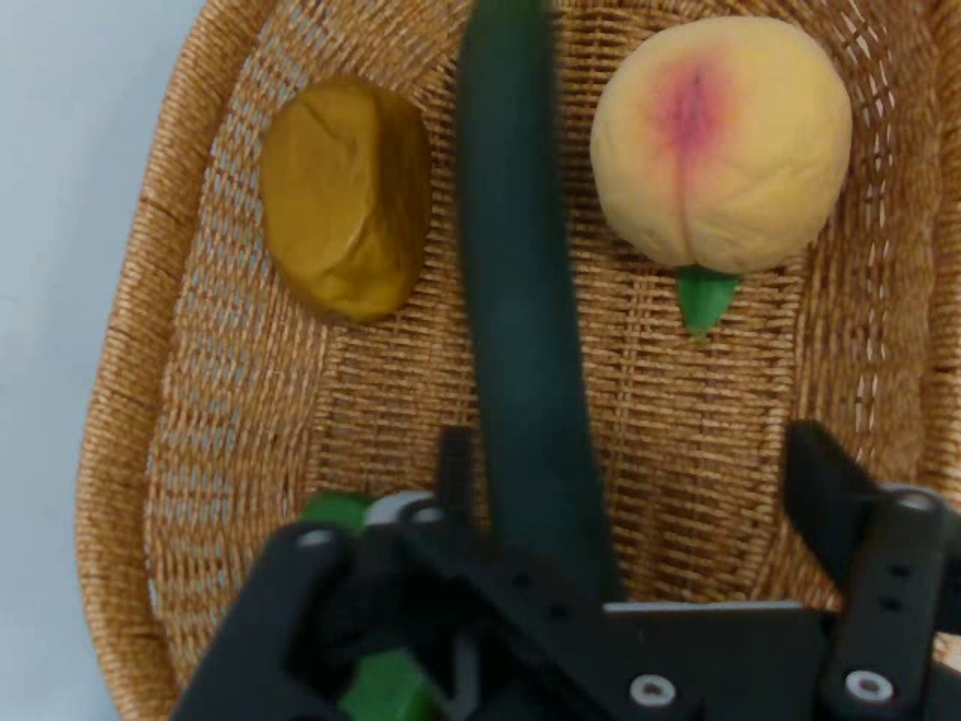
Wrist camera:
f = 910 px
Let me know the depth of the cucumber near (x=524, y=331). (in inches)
10.2 in
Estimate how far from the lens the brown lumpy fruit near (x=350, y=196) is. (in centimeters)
31.2 cm
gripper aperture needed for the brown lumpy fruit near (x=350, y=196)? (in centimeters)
6.1 cm
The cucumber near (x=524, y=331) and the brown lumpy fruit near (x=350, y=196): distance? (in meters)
0.091 m
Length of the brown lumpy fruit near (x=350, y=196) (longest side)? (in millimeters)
87 mm
